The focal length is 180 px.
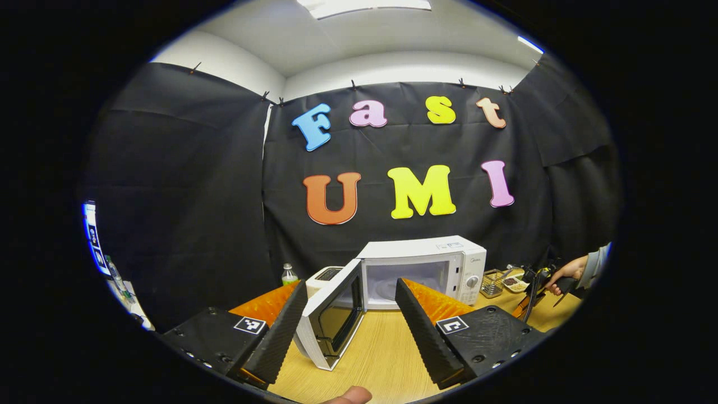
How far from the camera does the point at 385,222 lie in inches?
33.43

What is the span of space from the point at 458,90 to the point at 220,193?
62.60 inches

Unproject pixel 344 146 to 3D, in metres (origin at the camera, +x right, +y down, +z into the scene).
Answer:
(-0.066, -0.356, 0.938)

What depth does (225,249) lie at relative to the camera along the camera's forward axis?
66.1 cm

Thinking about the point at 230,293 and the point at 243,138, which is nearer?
the point at 230,293

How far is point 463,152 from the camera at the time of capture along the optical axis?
0.803 meters

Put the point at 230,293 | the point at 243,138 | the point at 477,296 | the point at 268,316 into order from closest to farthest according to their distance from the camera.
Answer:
the point at 268,316, the point at 477,296, the point at 230,293, the point at 243,138

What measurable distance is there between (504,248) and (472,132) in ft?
2.445

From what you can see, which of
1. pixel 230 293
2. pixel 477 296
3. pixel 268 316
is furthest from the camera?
pixel 230 293

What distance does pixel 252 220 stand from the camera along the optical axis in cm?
82.3

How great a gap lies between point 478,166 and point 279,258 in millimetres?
1228

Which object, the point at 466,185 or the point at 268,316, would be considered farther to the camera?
the point at 466,185

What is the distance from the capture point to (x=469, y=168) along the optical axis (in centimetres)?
78.8

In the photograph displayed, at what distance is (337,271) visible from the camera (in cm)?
57.8

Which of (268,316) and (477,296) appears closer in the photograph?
(268,316)

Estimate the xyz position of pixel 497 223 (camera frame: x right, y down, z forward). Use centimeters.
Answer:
(72.6, 11.5, 70.9)

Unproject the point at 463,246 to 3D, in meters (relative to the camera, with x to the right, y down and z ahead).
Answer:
(0.331, 0.151, 0.475)

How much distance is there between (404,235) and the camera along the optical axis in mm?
827

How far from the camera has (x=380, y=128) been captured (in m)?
0.921

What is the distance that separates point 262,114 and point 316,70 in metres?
0.762

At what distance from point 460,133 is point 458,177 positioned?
301 millimetres

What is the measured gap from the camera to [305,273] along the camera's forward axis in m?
0.880

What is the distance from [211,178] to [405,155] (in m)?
0.989
